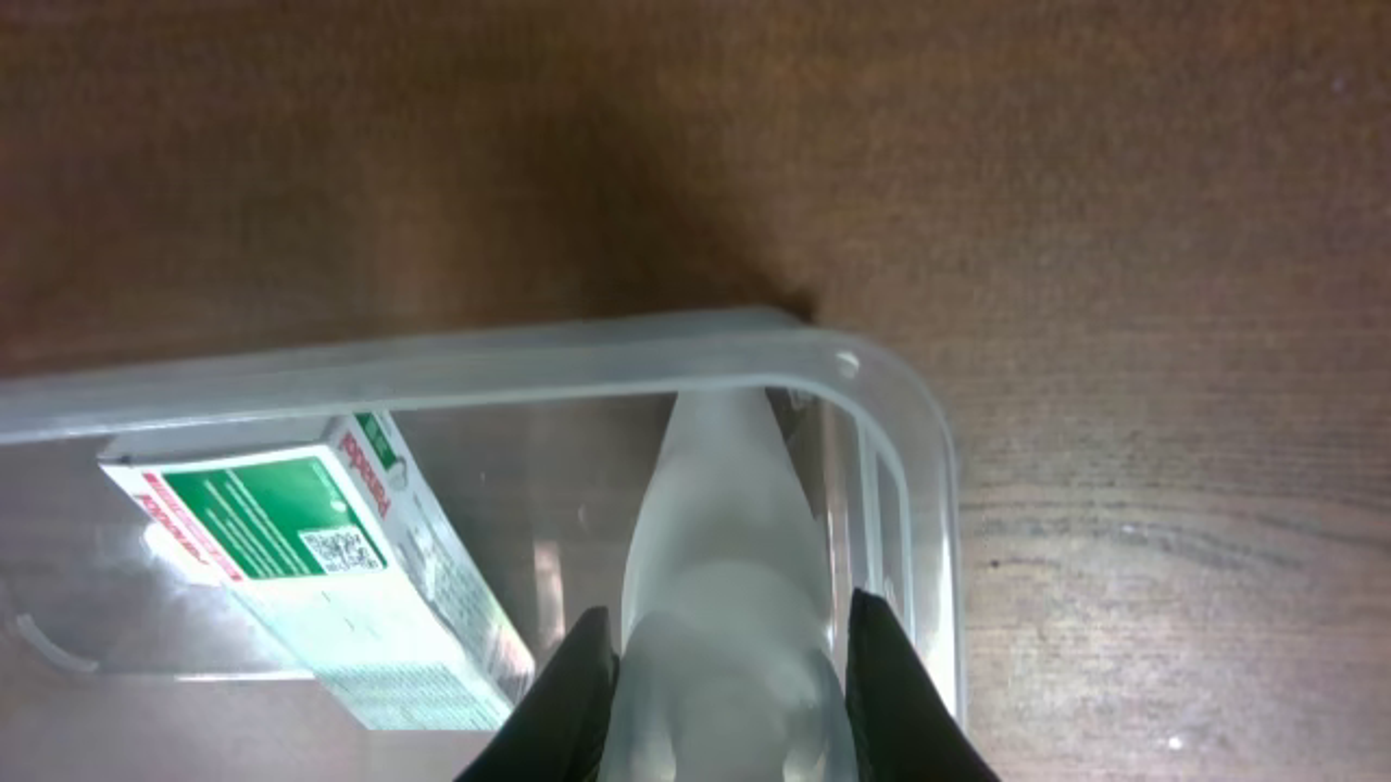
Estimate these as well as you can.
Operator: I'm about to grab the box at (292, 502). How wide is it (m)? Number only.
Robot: 0.050
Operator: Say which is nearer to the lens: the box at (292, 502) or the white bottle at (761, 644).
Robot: white bottle
